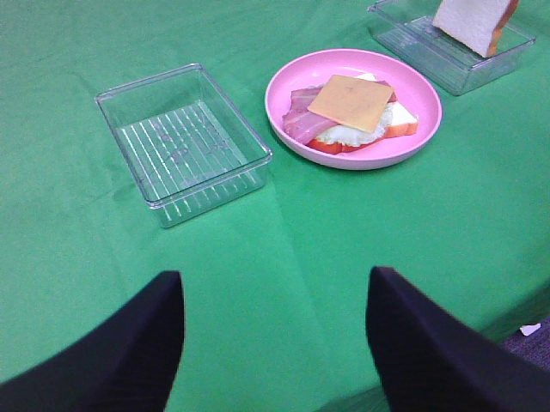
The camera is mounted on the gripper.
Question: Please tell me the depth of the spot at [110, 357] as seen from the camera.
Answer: 75 millimeters.

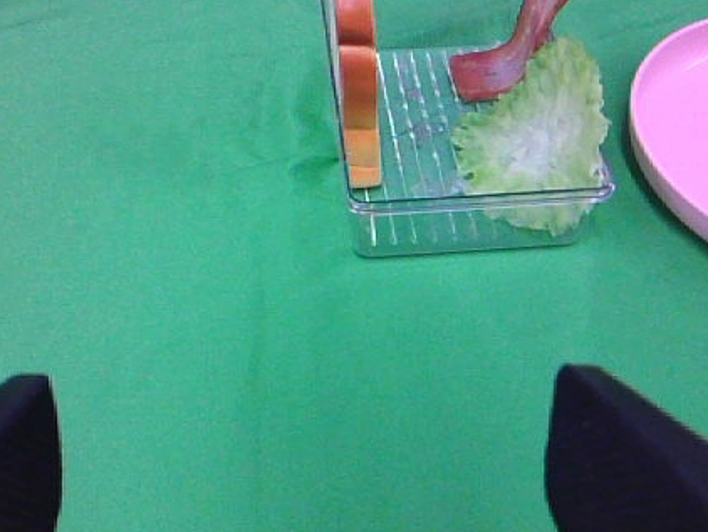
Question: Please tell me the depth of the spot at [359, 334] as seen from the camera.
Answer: 416 millimeters.

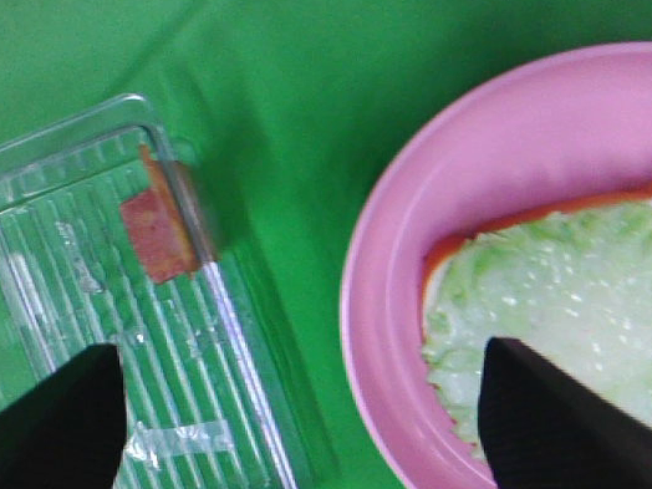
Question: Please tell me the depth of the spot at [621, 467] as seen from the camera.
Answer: 78 millimeters.

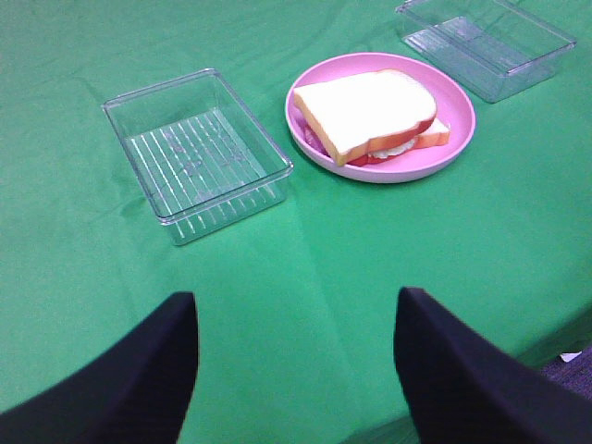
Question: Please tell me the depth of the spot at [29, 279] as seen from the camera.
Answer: 407 millimeters.

